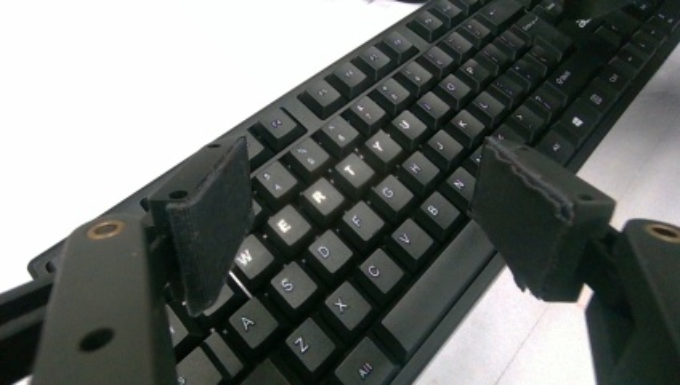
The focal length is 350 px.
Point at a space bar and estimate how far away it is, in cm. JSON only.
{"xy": [409, 323], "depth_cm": 12.9}
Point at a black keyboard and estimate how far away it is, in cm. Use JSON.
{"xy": [369, 263], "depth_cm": 13.6}
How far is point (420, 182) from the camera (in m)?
0.153
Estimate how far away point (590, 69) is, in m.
0.200
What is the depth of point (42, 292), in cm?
6.7
